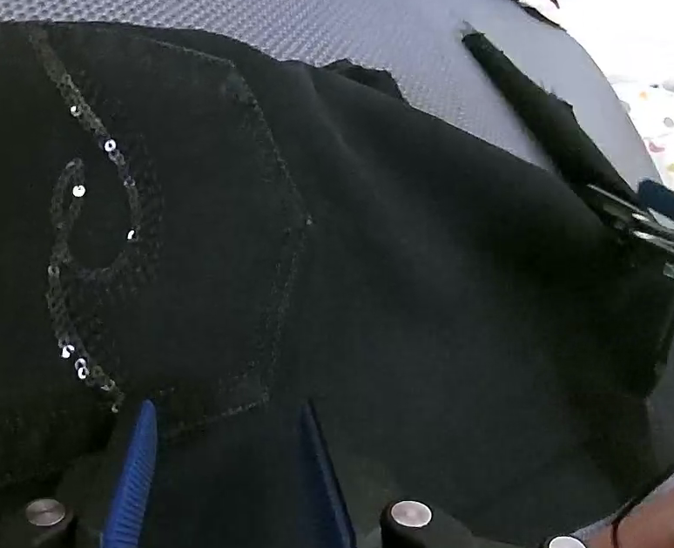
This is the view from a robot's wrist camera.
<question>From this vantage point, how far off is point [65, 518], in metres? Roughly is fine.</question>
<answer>0.07 m</answer>
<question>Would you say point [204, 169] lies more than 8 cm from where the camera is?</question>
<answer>yes</answer>
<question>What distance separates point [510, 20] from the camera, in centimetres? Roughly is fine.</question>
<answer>53 cm</answer>
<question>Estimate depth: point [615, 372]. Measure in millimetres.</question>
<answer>281 mm</answer>
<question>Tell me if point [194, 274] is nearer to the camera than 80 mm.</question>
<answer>no</answer>
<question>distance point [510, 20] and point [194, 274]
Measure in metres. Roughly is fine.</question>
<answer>0.53 m</answer>
